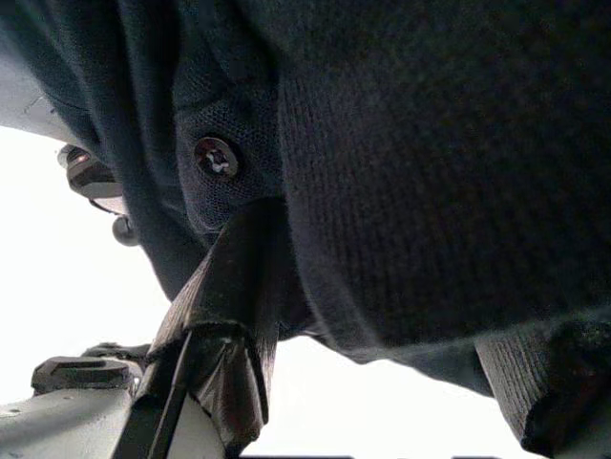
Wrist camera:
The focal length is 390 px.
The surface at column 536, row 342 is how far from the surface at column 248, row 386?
~47 mm

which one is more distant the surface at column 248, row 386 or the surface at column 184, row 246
the surface at column 184, row 246

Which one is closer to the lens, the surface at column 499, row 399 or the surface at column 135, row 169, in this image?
the surface at column 499, row 399

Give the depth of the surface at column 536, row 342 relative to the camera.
~62 mm

